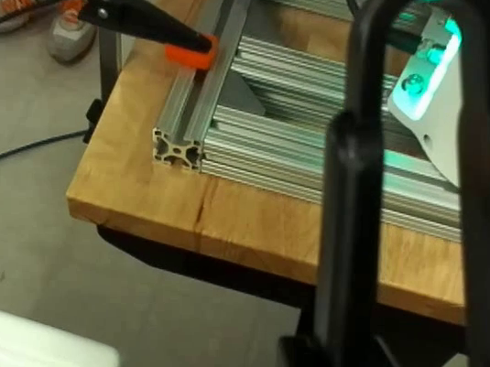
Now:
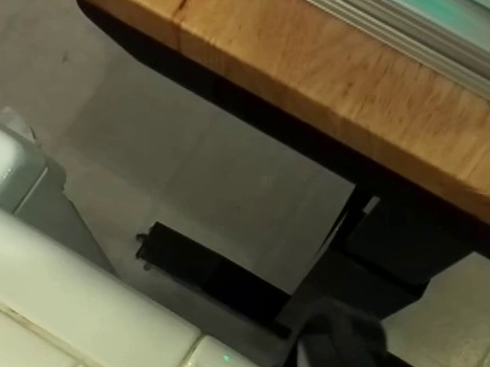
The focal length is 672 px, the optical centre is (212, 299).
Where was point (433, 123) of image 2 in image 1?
[411, 263]
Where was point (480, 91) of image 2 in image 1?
[436, 233]
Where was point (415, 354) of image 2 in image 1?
out of view
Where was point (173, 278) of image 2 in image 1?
out of view
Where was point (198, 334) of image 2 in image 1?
out of view
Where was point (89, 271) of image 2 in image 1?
out of view
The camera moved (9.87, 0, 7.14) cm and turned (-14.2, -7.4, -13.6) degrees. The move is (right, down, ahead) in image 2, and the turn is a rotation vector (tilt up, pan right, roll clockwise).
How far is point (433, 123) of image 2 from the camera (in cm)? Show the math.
Match in image 1: (411, 263)
Lens distortion: small
With the camera's turn undone = (411, 263) rotated by (14.2, 7.4, 13.6) degrees = (543, 150)
Shift in x = 543 − 433 = 110 px
Pixels from centre = 543 − 212 = 331 px
Depth = (focal length × move right − pixels from centre × move ahead) ÷ shift = (672 × 9.87 − 331 × 7.14) ÷ 110 = (6632.64 − 2363.34) ÷ 110 = 4269.3 ÷ 110 = 38.8 cm
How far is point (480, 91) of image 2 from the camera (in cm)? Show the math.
Match in image 1: (436, 233)
Lens distortion: small
With the camera's turn undone = (436, 233) rotated by (14.2, 7.4, 13.6) degrees = (582, 123)
Shift in x = 582 − 480 = 102 px
Pixels from centre = 582 − 212 = 370 px
Depth = (focal length × move right − pixels from centre × move ahead) ÷ shift = (672 × 9.87 − 370 × 7.14) ÷ 102 = (6632.64 − 2641.8) ÷ 102 = 3990.84 ÷ 102 = 39.1 cm
